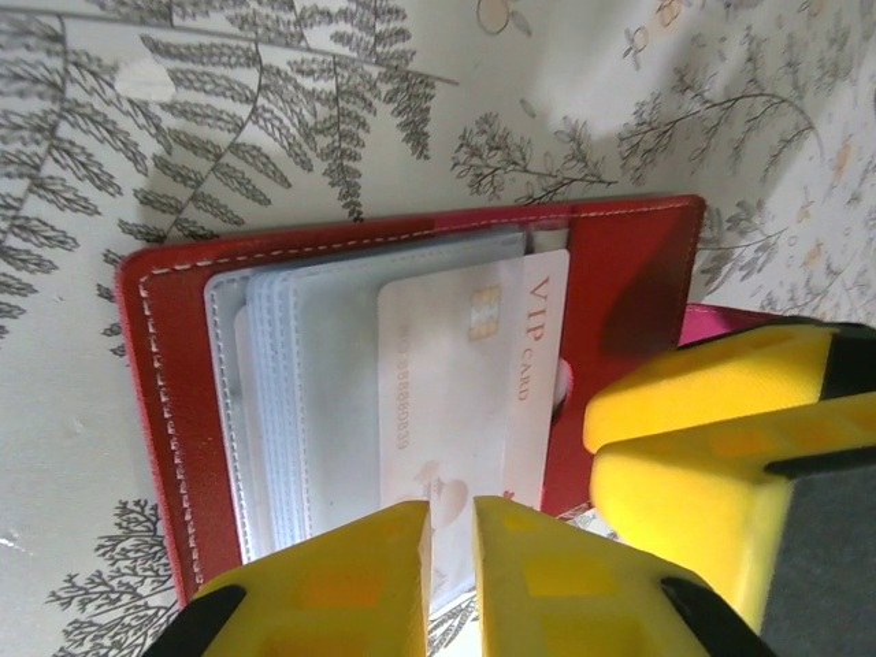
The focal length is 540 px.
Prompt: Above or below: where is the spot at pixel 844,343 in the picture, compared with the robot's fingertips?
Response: above

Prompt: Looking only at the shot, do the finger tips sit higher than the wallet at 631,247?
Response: no

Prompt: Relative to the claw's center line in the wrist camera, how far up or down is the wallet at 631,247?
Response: 0.026 m up

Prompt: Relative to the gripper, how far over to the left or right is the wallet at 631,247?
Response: 0.053 m right

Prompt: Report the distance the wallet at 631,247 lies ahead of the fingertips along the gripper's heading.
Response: ~0.080 m

